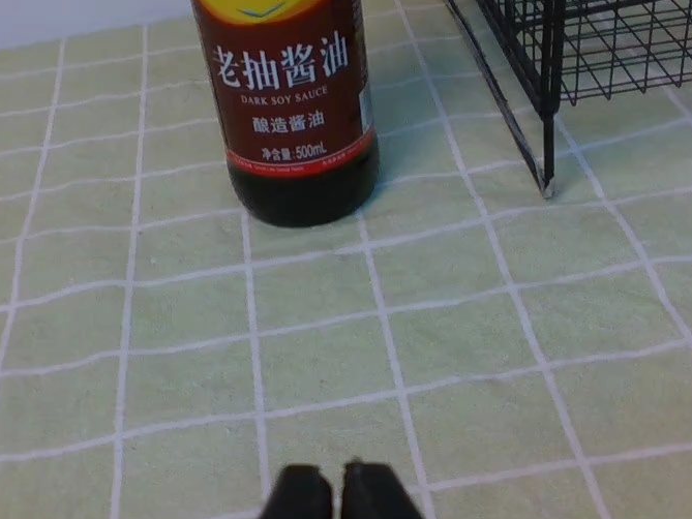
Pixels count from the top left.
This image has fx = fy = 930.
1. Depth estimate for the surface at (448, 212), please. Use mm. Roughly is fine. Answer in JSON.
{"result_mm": 375}
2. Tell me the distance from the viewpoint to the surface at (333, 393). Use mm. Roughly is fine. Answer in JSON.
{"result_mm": 307}
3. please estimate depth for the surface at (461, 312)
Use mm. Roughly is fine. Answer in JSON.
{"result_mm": 330}
